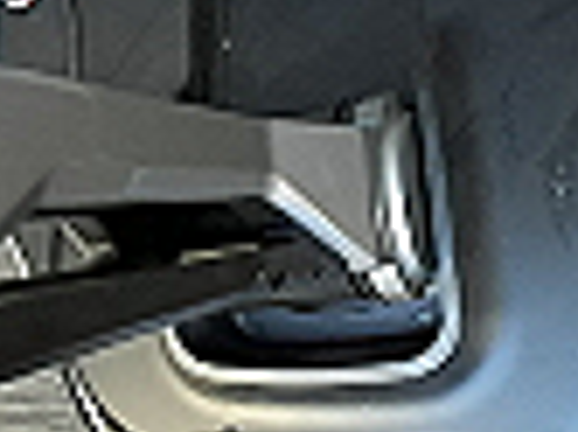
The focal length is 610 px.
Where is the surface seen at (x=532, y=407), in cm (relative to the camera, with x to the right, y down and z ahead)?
(15.0, 11.8, 36.1)

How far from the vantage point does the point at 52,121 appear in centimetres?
15.8

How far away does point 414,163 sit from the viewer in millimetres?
353

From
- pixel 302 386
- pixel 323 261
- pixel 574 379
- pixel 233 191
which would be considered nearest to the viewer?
pixel 233 191

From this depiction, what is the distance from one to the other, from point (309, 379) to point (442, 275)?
11.5 centimetres

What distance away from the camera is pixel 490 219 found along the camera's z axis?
380 millimetres

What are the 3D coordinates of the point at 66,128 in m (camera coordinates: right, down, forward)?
(-0.056, -0.022, 0.161)

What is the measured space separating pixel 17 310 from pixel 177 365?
32.9cm

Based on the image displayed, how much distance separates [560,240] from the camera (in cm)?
36.0

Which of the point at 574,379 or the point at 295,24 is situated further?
the point at 295,24

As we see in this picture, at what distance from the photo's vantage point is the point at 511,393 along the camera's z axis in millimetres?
367

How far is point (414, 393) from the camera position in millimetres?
394

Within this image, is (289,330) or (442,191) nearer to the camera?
(442,191)

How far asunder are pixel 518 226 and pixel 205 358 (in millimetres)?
238

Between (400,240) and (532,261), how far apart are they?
0.328 ft

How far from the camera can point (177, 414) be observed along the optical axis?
0.475 metres

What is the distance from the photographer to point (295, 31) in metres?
0.488

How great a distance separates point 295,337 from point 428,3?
10.44 inches

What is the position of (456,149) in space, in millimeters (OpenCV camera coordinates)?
(111, -44, 393)

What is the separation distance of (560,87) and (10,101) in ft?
1.070

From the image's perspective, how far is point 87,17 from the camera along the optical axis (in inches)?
21.71

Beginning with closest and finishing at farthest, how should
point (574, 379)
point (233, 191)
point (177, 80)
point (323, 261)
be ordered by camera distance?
point (233, 191) < point (323, 261) < point (574, 379) < point (177, 80)

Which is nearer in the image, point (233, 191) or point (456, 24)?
point (233, 191)
